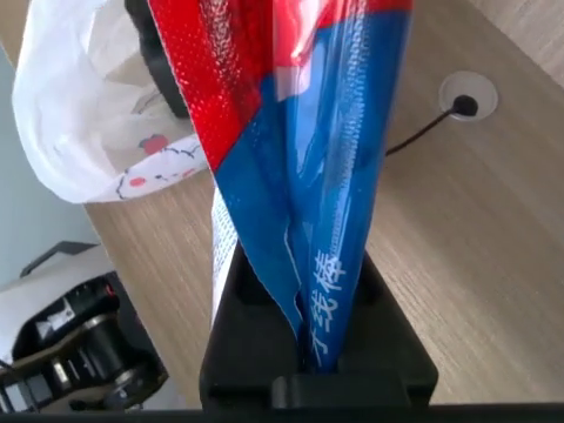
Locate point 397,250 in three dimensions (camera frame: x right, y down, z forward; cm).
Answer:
(11.1, 3.8, 38.0)

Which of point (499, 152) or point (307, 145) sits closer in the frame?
point (307, 145)

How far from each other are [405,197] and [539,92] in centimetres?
18.6

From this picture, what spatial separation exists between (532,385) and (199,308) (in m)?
0.300

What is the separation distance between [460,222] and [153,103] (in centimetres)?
34.3

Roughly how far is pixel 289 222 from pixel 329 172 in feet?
0.047

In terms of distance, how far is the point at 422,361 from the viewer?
0.072 meters

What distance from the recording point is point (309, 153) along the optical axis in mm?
62

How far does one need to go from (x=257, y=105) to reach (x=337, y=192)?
0.062 feet

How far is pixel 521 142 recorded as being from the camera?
1.344 ft

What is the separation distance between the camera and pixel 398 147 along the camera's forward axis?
40.9cm

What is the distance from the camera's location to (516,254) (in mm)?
378

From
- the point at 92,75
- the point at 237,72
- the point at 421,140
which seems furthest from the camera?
the point at 421,140

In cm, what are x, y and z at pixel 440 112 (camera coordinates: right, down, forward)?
(16.9, -10.7, 42.4)

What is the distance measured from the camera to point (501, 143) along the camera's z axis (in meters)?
0.410

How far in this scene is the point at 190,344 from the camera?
13.96 inches

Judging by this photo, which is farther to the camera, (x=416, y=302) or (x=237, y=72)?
(x=416, y=302)

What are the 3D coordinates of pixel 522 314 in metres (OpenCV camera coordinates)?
(0.216, 0.093, 0.362)

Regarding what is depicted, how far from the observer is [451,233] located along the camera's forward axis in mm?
385

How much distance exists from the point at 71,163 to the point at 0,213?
1.169m

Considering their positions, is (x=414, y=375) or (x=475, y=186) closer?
(x=414, y=375)

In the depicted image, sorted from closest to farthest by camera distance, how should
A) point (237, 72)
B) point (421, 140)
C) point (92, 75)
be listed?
point (237, 72) → point (92, 75) → point (421, 140)

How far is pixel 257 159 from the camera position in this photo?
64 millimetres
